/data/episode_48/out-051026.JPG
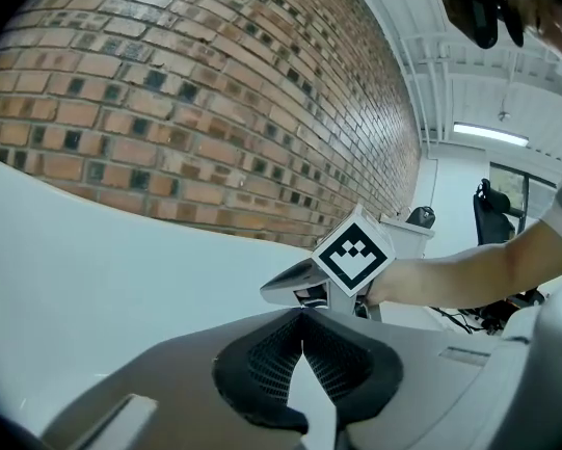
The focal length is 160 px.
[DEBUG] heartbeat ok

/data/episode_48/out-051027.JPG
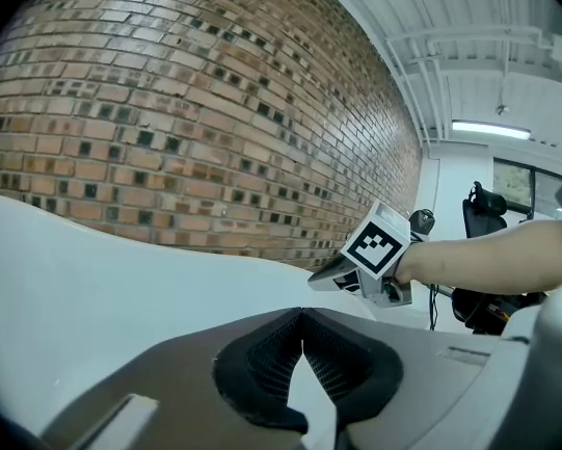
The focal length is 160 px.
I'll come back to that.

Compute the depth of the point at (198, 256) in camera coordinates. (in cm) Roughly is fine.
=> 50 cm.
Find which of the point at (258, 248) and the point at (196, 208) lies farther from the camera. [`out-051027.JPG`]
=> The point at (258, 248).
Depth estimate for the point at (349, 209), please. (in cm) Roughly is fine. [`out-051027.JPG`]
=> 101 cm.
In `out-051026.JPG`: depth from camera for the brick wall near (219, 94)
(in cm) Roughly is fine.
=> 33 cm.
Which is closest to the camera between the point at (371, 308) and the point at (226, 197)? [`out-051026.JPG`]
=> The point at (371, 308).
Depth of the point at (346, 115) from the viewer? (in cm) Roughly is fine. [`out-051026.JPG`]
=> 63 cm.
